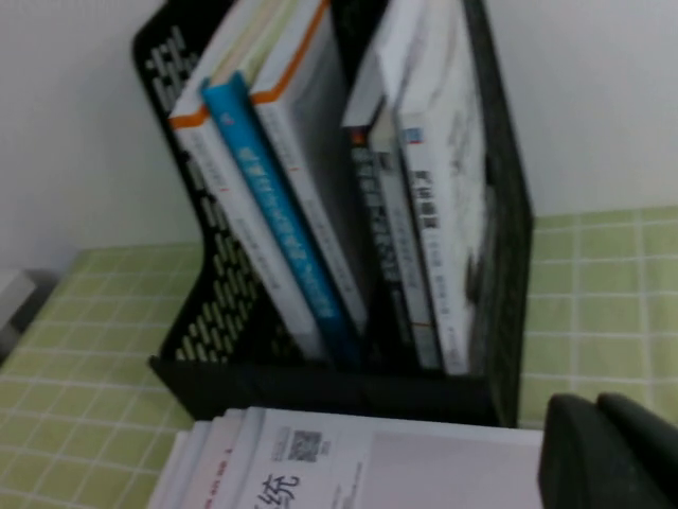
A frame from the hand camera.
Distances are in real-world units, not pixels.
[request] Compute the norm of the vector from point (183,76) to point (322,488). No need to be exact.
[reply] approx. 32 centimeters
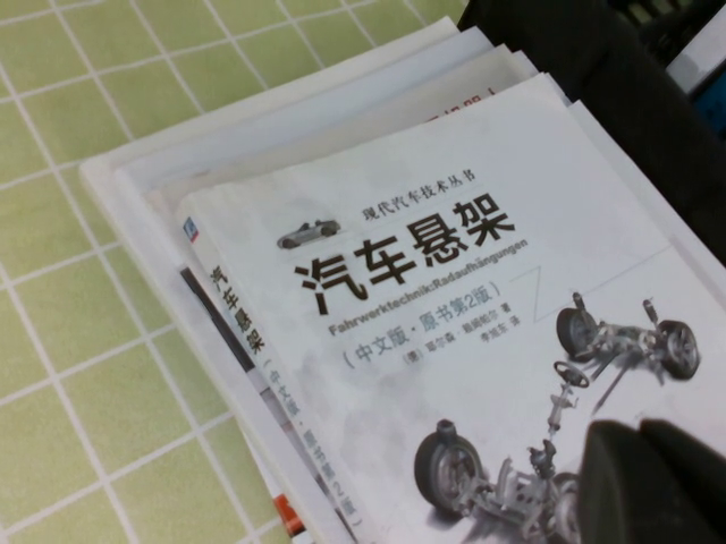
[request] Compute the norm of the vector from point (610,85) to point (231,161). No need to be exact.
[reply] approx. 19 centimeters
